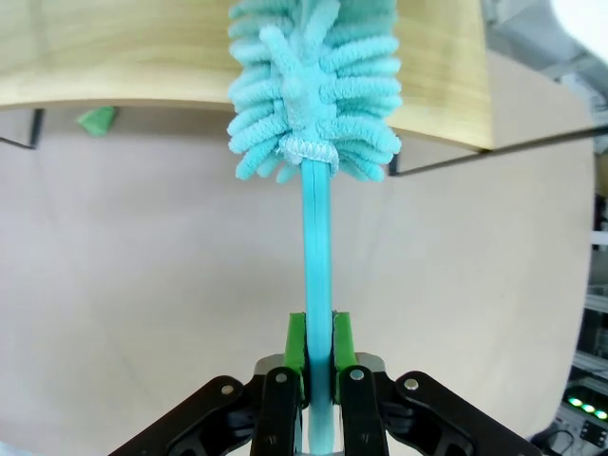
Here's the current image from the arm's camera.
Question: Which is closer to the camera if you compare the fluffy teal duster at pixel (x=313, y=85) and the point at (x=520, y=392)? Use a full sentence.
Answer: Between the fluffy teal duster at pixel (x=313, y=85) and the point at (x=520, y=392), the one more in the foreground is the fluffy teal duster at pixel (x=313, y=85).

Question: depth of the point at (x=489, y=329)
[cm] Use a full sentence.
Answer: Looking through the camera, the point at (x=489, y=329) is about 40.4cm away.

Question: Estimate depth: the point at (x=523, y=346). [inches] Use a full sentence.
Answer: The estimated depth of the point at (x=523, y=346) from the camera is 16.6in.

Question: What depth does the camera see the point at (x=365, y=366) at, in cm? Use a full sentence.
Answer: From the viewpoint of this photo, the point at (x=365, y=366) is 11.3cm away.

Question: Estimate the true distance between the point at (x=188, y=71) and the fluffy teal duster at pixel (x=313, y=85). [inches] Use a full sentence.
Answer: As the crow flies, the point at (x=188, y=71) to the fluffy teal duster at pixel (x=313, y=85) is 3.4in.

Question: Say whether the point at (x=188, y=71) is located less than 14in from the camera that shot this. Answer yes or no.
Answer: Yes.

